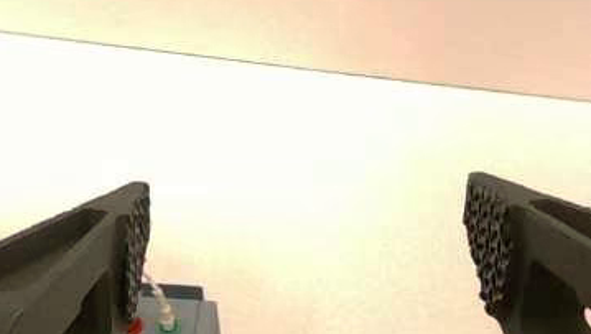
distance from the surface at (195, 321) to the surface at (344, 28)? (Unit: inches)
14.8 inches.
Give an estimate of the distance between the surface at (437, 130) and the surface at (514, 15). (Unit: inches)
5.2 inches.
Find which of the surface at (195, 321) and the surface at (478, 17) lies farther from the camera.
The surface at (478, 17).
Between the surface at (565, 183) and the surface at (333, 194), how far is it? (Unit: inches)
8.1 inches.
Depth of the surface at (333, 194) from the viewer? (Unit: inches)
24.5 inches.
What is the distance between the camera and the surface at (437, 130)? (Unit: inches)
26.9 inches.
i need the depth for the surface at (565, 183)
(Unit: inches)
25.0 inches.
